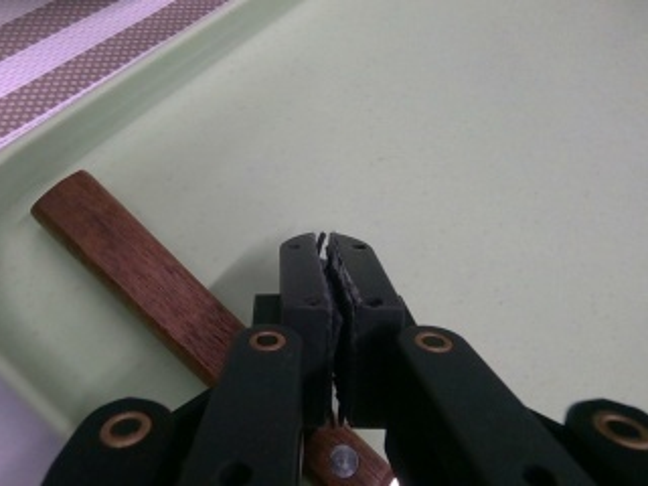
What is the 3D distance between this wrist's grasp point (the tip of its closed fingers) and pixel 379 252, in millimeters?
22

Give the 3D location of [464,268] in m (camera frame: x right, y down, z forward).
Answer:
(0.041, 0.007, 0.133)

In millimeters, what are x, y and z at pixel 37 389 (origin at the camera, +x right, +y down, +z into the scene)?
(-57, 29, 82)

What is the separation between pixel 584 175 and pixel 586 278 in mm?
41

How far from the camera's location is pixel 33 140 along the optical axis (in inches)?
3.92

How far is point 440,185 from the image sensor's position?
0.14 meters

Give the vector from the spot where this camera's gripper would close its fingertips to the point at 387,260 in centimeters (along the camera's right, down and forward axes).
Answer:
(1.9, -0.3, 1.3)

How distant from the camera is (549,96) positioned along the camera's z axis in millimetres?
176

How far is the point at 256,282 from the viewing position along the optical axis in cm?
11.3

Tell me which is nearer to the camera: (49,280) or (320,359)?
(320,359)

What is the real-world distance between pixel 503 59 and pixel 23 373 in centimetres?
18.7

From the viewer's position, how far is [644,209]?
16.4cm

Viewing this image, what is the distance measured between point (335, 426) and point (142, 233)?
0.06 meters

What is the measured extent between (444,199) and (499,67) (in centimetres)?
6.9

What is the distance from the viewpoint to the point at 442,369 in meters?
0.07

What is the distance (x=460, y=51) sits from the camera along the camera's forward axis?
172 millimetres

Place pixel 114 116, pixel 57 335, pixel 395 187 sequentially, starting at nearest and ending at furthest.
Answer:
pixel 57 335 → pixel 114 116 → pixel 395 187

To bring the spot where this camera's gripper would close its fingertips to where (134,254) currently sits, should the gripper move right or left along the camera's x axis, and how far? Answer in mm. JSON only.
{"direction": "left", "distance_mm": 44}

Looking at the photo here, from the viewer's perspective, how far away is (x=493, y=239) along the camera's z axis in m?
0.14

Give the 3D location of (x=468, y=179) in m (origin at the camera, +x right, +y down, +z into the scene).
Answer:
(0.046, -0.021, 0.147)

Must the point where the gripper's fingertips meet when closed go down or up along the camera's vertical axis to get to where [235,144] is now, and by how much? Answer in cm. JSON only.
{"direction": "up", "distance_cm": 3.6}

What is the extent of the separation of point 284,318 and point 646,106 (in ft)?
0.62

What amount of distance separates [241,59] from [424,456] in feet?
0.41

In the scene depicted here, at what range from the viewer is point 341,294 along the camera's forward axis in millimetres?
83

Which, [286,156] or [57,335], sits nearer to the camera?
[57,335]

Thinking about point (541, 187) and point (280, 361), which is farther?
point (541, 187)

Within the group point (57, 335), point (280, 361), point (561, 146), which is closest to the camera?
point (280, 361)
